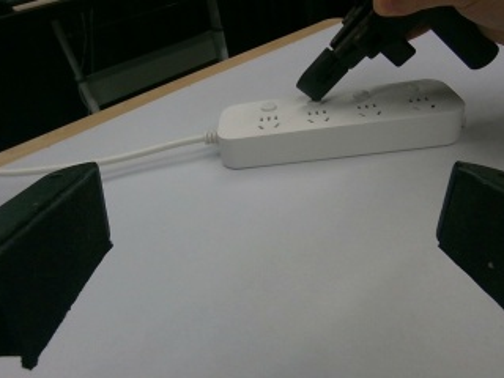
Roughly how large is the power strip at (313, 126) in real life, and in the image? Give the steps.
Physical size ≈ 19.7 cm
Edges: (217, 137), (463, 109)
Size in the image = √((463 - 217)² + (137 - 109)²) = 248 px
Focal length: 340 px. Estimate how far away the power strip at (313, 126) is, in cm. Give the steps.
Distance = focal length · physical size / size in the image = 340 · 19.7 / 248 = 27.0 cm
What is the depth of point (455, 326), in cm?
16.8
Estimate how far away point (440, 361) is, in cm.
15.7
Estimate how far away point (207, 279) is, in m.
0.217
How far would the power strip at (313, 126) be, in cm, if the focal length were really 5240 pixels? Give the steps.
Distance = focal length · physical size / size in the image = 5240 · 19.7 / 248 = 416.2 cm
